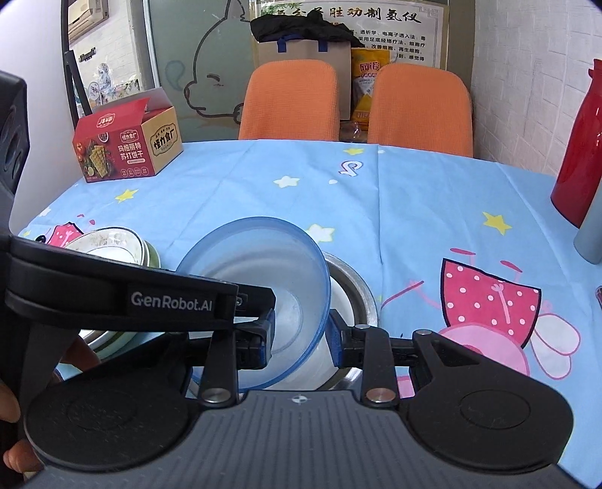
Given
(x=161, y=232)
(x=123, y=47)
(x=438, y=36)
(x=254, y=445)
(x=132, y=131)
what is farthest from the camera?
(x=123, y=47)

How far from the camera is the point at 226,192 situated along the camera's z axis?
1.306ft

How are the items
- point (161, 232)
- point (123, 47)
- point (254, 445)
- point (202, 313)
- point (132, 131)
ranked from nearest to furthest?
point (254, 445)
point (202, 313)
point (161, 232)
point (132, 131)
point (123, 47)

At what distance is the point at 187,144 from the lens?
1.947 feet

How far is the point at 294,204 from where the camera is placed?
1.193ft

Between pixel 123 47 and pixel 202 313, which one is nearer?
pixel 202 313

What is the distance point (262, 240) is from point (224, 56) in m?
1.566

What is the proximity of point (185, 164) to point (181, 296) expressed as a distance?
1.626ft

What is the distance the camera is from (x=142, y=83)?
1410 mm

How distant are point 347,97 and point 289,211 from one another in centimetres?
95.3

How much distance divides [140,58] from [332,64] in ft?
4.252

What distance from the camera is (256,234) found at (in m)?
0.145

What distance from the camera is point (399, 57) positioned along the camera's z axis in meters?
1.046

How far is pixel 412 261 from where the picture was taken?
0.891ft

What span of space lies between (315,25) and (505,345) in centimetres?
126.4

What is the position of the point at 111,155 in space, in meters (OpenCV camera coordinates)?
(-0.384, -0.184, 0.450)

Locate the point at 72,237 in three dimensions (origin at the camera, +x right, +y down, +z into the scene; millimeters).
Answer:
(-368, -14, 340)

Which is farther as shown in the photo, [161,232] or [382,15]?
[382,15]

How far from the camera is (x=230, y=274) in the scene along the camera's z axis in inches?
5.83

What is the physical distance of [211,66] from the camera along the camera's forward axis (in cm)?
129.4

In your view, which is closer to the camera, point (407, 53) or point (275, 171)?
point (275, 171)

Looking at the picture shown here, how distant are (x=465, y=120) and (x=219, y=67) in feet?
4.206

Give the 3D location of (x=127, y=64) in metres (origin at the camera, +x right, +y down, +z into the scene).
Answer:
(-1.183, -1.235, 1.327)
